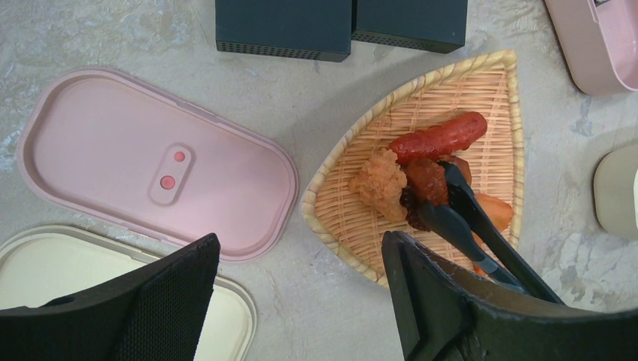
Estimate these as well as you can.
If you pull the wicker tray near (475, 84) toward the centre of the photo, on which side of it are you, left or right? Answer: left
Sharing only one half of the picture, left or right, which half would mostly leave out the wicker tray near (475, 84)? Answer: left
